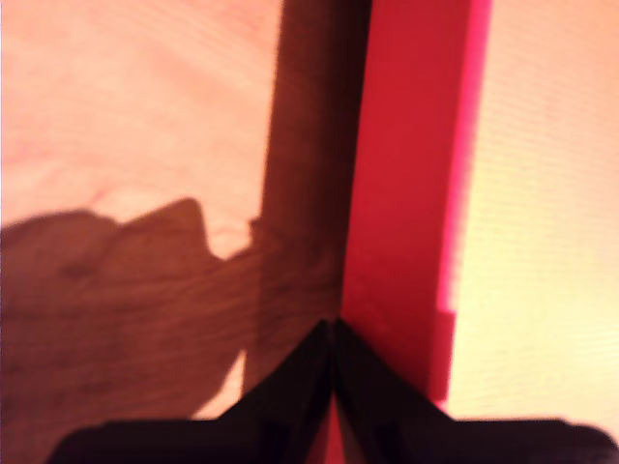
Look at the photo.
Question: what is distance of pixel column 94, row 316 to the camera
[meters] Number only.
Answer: 0.11

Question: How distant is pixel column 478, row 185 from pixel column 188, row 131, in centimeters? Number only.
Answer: 10

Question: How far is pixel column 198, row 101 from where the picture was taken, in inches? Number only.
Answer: 5

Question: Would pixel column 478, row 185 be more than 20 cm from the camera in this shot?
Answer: no

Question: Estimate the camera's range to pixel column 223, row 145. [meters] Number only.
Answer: 0.13

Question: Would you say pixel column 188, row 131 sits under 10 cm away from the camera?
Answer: no

